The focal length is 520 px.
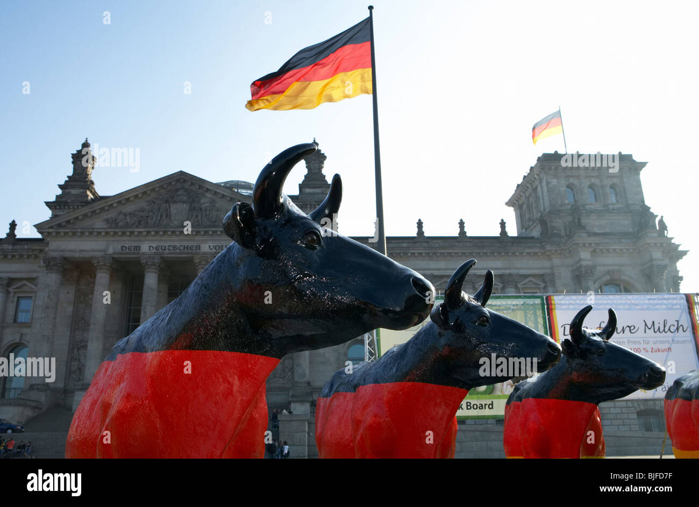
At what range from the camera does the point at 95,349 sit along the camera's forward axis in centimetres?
3881

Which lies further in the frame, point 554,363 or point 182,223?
point 182,223

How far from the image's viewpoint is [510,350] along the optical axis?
14.6 feet

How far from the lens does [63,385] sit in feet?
131

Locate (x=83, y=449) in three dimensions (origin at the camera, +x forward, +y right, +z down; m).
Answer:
(2.69, -1.39, 1.02)

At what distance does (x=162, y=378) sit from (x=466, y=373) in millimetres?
3033

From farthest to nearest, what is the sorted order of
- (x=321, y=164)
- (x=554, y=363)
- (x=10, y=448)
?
(x=321, y=164) → (x=10, y=448) → (x=554, y=363)

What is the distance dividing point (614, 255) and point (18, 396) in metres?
50.5

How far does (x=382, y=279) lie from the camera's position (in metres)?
2.26

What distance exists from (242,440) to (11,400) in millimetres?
40003

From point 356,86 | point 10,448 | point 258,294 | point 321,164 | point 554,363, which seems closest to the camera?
point 258,294

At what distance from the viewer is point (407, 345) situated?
16.5 feet

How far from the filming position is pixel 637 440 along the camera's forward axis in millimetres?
24359

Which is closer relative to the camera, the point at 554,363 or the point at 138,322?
the point at 554,363

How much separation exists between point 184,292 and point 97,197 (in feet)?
187

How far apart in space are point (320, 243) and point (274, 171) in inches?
16.3

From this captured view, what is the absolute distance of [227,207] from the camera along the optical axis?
4347 cm

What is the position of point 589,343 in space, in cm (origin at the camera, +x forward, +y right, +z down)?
(634, 294, 111)

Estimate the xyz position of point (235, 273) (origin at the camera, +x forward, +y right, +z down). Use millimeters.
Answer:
(2402, -528, 92)

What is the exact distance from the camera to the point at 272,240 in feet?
7.74

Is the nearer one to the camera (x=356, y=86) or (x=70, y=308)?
(x=356, y=86)

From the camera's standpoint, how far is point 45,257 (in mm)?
41906
